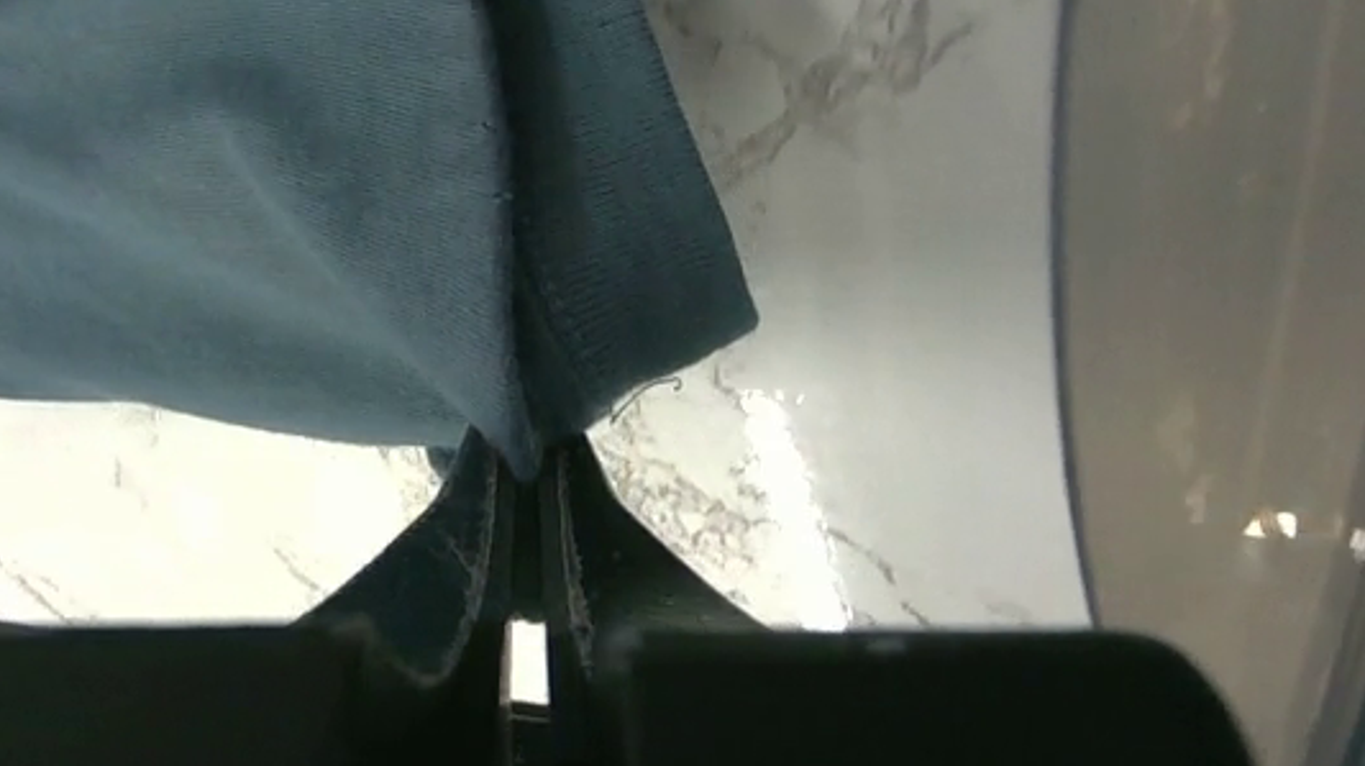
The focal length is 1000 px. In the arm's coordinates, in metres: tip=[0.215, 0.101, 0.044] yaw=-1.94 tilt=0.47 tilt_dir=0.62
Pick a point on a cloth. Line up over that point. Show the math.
Cloth: at (195, 60)
Going straight down, the gripper lands at: (606, 319)
Error right in the picture ≈ -0.068 m
Error up in the picture ≈ 0.041 m
Picture right, in the arm's axes = (cos(yaw), sin(yaw)) = (cos(-1.94), sin(-1.94)) = (-0.361, -0.933)
Picture up, in the arm's axes = (-sin(yaw), cos(yaw)) = (0.933, -0.361)
Move = error right × picture right + error up × picture up = -0.068 × (-0.361, -0.933) + 0.041 × (0.933, -0.361) = (0.063, 0.049) m
New position = tip + move = (0.215, 0.101) + (0.063, 0.049) = (0.278, 0.150) m
Distance to move = √(0.063² + 0.049²) = 0.080 m
Lined up before moving (within 0.02 m)? 0.080 ≥ 0.02, so no
